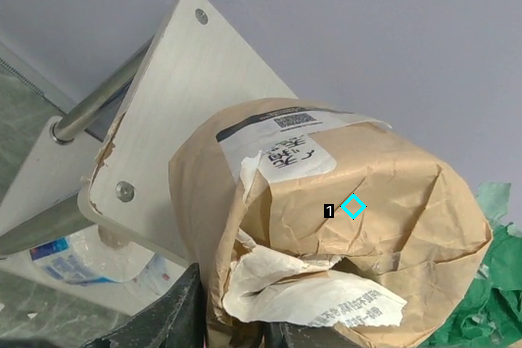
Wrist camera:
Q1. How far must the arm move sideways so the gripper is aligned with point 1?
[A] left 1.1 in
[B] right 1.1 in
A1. B

